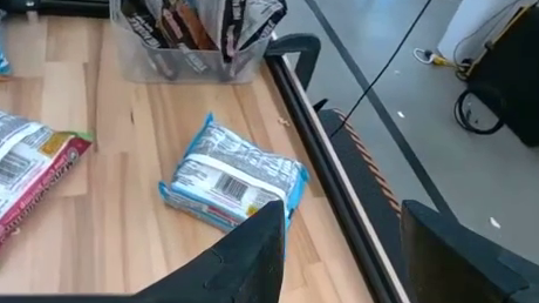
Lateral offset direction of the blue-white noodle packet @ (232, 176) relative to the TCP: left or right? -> left
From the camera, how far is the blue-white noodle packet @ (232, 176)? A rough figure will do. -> 39 centimetres
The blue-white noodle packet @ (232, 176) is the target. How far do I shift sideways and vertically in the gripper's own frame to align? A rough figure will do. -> left: 9 centimetres and down: 11 centimetres
